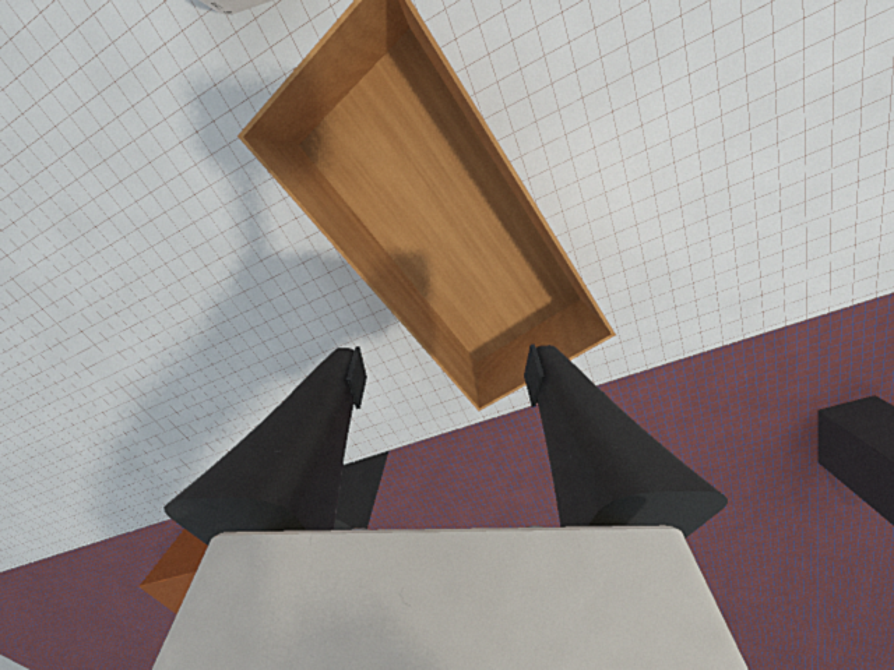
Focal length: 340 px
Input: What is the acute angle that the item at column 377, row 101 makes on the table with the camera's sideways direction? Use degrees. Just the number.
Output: 53
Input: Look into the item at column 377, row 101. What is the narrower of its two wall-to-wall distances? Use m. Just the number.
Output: 0.10
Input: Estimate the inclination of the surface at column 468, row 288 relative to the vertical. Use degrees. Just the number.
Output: 90
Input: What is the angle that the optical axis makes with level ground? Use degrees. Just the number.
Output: 64
